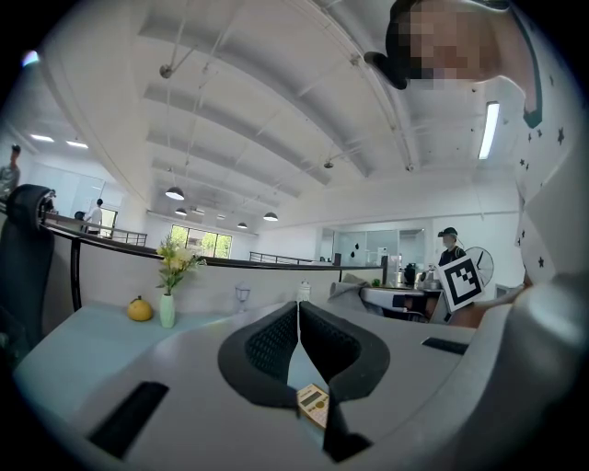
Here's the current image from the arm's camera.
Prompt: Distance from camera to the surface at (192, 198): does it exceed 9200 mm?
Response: No

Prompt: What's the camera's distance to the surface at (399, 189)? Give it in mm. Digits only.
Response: 2991

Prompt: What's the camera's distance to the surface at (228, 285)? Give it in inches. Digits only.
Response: 25

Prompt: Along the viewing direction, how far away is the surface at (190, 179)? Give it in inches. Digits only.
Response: 157

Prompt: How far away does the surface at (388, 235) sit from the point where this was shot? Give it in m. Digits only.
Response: 4.40

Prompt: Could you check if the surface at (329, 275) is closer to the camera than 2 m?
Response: Yes

